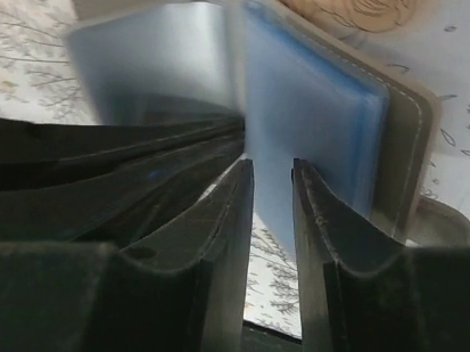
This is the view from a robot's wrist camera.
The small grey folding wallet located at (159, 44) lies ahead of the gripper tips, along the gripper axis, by 5 cm.
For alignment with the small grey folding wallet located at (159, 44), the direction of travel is left.
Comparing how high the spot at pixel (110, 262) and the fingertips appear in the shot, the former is lower.
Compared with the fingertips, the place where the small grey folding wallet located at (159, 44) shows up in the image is higher.
